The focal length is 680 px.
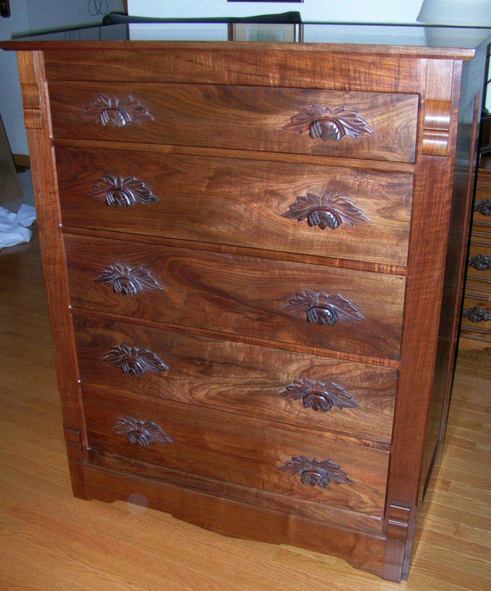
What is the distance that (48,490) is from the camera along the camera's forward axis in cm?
173

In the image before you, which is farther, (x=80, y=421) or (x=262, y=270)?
(x=80, y=421)

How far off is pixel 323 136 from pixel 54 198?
23.6 inches

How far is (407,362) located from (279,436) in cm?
32

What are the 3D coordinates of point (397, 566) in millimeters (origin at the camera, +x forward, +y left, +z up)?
(1422, -315, -563)

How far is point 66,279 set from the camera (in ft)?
4.88

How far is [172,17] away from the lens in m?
2.55

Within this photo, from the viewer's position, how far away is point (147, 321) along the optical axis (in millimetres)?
1441

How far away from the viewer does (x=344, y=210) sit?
119 cm

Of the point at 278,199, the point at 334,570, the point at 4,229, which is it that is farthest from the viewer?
the point at 4,229

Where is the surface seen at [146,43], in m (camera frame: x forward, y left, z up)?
(1.21, 0.18, 0.45)

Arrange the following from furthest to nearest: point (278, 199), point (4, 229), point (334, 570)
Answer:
1. point (4, 229)
2. point (334, 570)
3. point (278, 199)

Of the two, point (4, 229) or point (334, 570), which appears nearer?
point (334, 570)

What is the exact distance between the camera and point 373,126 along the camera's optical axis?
1124mm

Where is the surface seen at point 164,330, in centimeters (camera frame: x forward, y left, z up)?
(144, 17, -7)

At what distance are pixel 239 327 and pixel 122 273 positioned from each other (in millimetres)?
273

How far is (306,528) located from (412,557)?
0.25m

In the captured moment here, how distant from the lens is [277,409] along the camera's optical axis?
1395mm

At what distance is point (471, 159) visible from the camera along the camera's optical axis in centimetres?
141

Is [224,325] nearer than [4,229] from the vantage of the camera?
Yes

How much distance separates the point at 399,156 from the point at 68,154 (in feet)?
2.17

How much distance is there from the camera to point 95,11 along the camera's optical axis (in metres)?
5.14

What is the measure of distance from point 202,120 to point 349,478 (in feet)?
2.50
